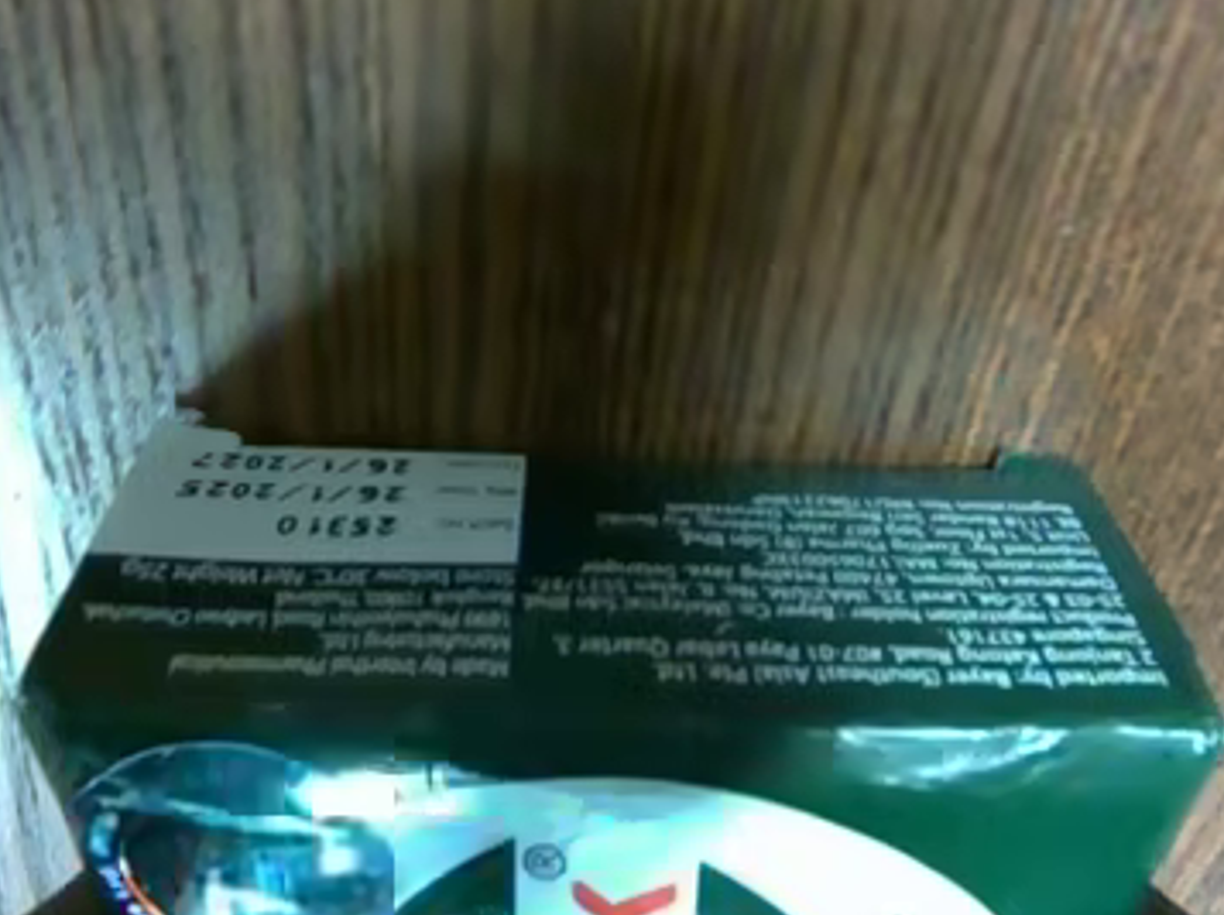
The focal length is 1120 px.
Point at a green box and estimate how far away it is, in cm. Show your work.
Location: (776, 717)
Edges: (37, 734), (1201, 781)
Apparent size = √((1201 - 37)² + (781 - 734)²) = 1165 px
Physical size ≈ 6.2 cm
Depth = focal length · physical size / apparent size = 1120 · 6.2 / 1165 = 6.0 cm
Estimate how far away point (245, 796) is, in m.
0.058
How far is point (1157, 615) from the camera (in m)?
0.066
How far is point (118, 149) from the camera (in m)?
0.064
